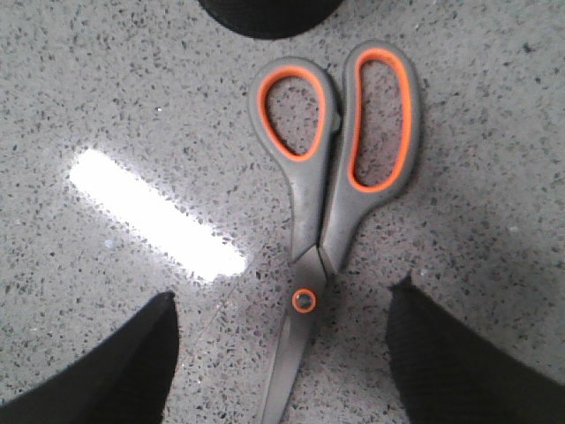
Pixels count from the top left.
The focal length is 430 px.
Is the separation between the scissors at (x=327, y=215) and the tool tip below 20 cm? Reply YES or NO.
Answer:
YES
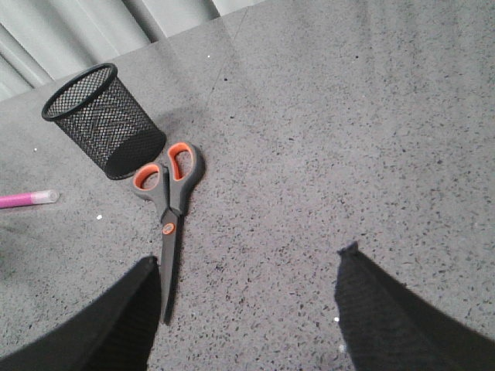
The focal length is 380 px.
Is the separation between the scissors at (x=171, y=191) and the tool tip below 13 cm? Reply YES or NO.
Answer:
NO
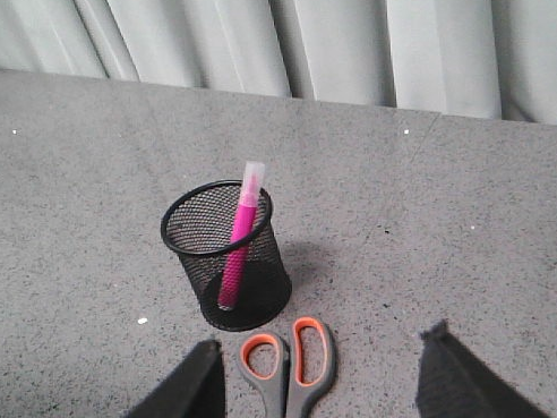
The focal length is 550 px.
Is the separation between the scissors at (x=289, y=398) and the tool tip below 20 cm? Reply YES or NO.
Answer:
NO
